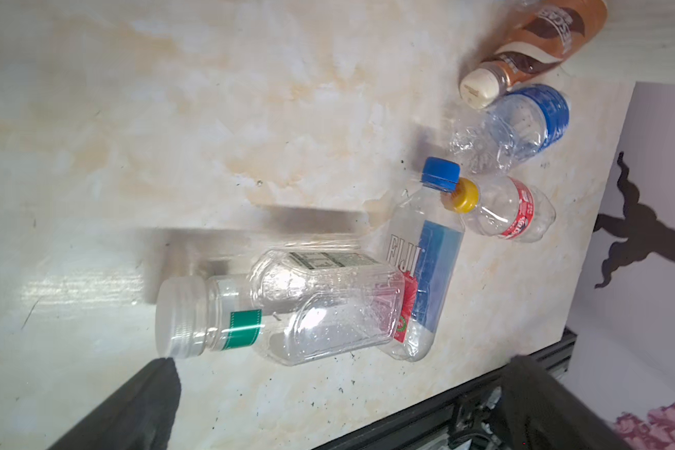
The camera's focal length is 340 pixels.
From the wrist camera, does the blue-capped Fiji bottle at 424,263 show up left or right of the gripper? right
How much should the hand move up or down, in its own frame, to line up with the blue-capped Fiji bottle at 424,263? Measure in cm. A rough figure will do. down: 9 cm
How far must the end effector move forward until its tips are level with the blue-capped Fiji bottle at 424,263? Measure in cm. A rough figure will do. approximately 16 cm
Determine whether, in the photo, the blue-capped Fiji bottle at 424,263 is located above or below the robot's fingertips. above
